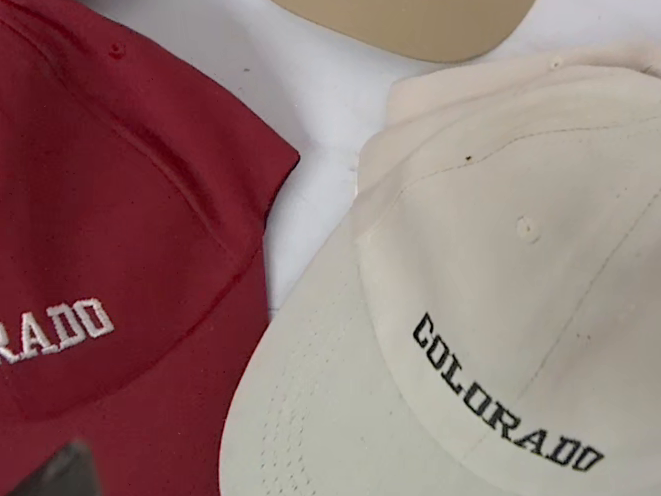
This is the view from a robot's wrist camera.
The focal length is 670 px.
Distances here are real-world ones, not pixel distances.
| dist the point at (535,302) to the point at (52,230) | 0.186m |
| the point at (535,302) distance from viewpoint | 0.222m |
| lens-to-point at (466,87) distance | 0.298m |
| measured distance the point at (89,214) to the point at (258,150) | 0.076m |
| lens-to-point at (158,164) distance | 0.299m |
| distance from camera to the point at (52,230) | 0.282m |
